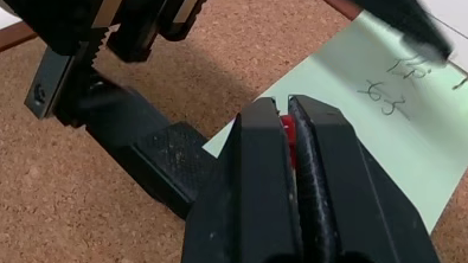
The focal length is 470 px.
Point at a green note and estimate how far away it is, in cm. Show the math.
Location: (416, 111)
Opposite edges: (320, 50), (466, 167)
Apparent size = sqrt((466 - 320)^2 + (167 - 50)^2) = 187 px
True size: about 5.2 cm
Distance from the camera = focal length * true size / apparent size = 470 * 5.2 / 187 = 13.1 cm
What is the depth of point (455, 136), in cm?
12.6
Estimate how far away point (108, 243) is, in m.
0.19
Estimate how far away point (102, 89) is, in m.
0.15
